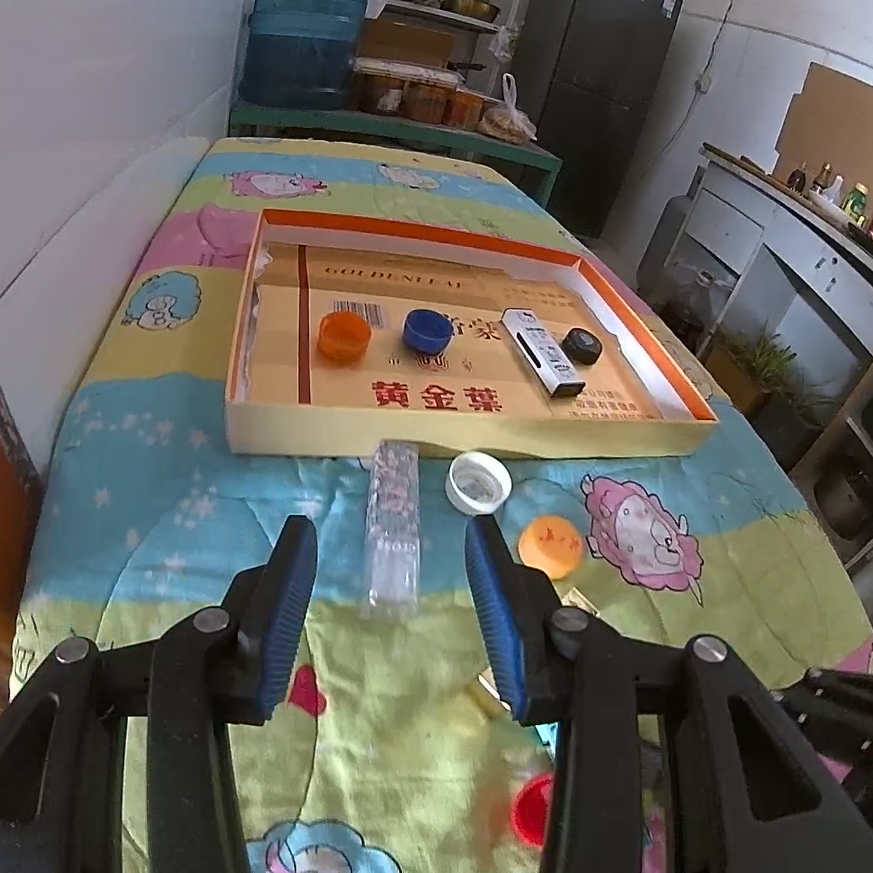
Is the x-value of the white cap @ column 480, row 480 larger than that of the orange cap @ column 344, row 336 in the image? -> yes
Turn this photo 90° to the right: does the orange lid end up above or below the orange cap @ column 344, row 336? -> below
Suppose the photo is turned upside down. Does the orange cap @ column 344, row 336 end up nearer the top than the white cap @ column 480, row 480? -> no
